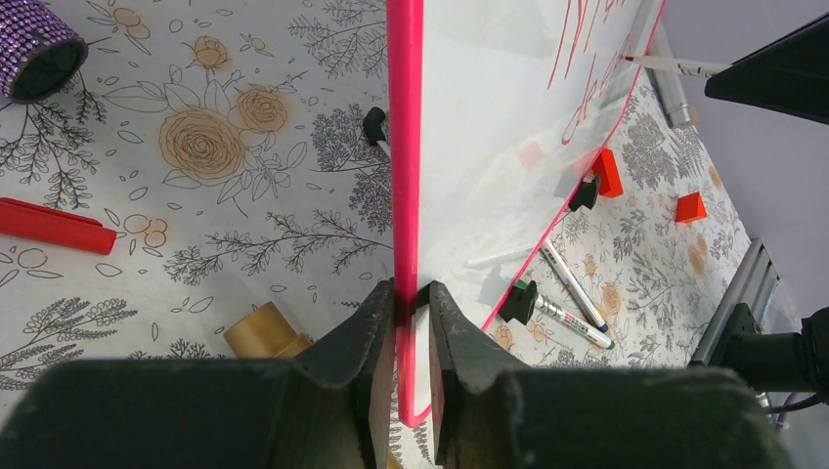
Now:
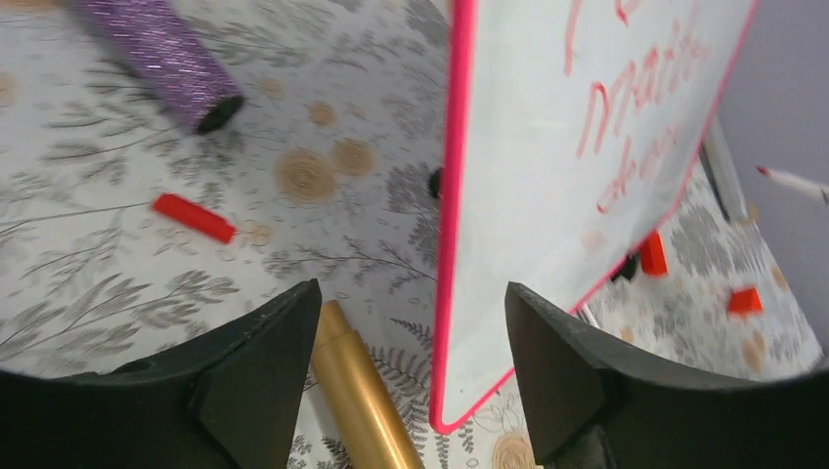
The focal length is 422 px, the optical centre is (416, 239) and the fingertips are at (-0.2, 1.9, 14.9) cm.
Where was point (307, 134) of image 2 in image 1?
[194, 84]
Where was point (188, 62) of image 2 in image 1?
out of view
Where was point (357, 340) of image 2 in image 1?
[304, 348]
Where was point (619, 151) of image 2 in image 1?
[586, 73]
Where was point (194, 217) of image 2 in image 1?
[47, 225]
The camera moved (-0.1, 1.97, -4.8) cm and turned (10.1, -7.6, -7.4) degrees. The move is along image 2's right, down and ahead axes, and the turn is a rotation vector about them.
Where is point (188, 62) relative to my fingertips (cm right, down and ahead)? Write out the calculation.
Same point in image 1: out of view, so can't triangulate
Depth ≈ 22.5 cm
Right of the camera ≈ -12.3 cm
Down from the camera ≈ -9.6 cm
From the fingertips = (right, down, depth) - fingertips = (-12.3, -9.6, 22.5) - (-0.2, 1.9, 14.9) = (-12.1, -11.5, 7.6) cm
Between the fingers? no
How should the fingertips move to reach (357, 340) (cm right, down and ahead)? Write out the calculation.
Same point in image 1: (304, 348)
Lens distortion: small
With the camera's turn undone = (304, 348) rotated by (-10.1, 7.6, 7.4) degrees = (339, 415)
Parallax in y = 415 - 340 = 75 px
Pixels from centre = 415 - 239 = 176 px
Depth = (focal length * move down - pixels from centre * move ahead) / parallax = (422 * 1.97 - 176 * (-4.8)) / 75 = (831.34 - (-844.8)) / 75 = 1676.14 / 75 = 22.3 cm
Right of the camera = (x - centre x) * depth / focal length = (357 - 416) * 22.3 / 422 = -3.1 cm
Down from the camera = (y - centre y) * depth / focal length = (340 - 239) * 22.3 / 422 = 5.3 cm
From the fingertips = (right, down, depth) - fingertips = (-3.1, 5.3, 22.3) - (-0.2, 1.9, 14.9) = (-2.9, 3.4, 7.4) cm
Between the fingers? no
